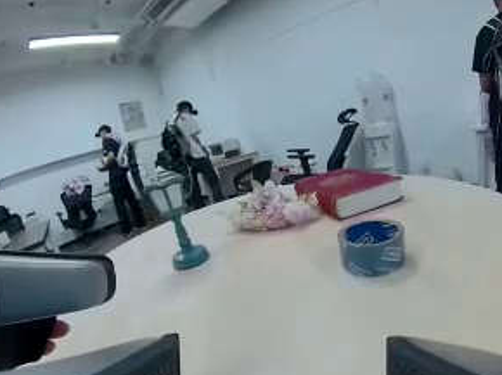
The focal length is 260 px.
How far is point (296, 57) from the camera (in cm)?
293.7
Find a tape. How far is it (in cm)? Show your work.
Pixel: (373, 247)
Endpoints: (340, 248), (404, 248)
Span in pixels = 404 - 340 = 64 px
Physical span ≈ 8.4 cm
Distance from the camera = focal length · physical span / span in pixels = 260 · 8.4 / 64 = 34.1 cm
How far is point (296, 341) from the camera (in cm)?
25.4
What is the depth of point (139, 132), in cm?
469.8
